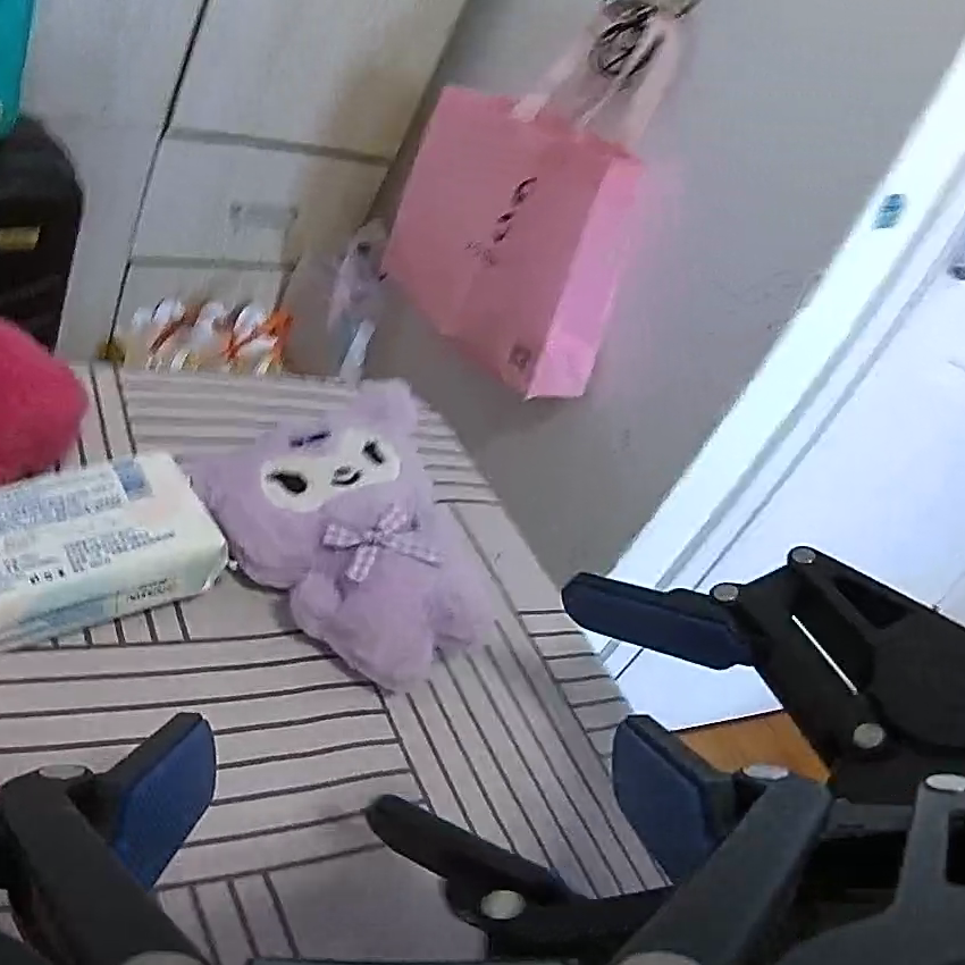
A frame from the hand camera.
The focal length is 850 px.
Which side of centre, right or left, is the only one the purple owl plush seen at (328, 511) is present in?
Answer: left
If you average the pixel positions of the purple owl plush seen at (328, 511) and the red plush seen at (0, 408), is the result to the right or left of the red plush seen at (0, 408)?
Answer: right
